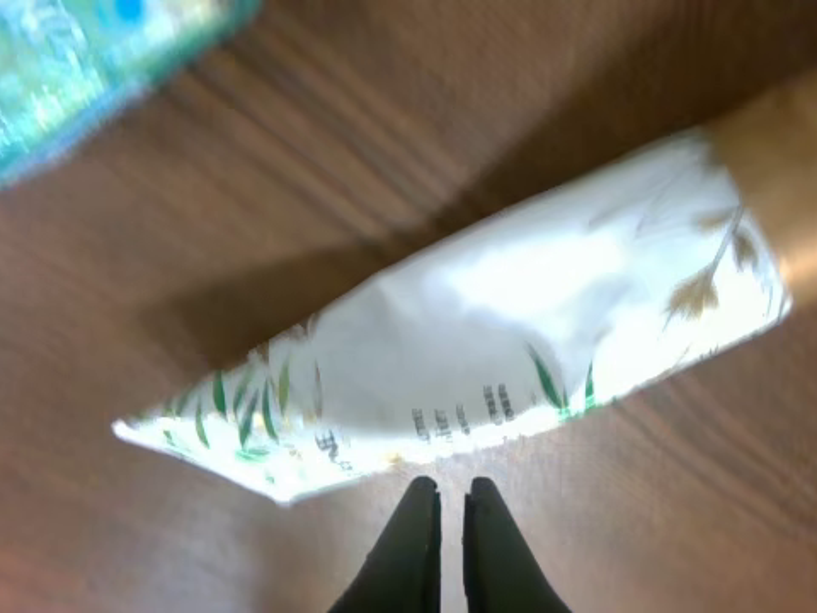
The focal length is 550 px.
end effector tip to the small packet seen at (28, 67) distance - 0.119 metres
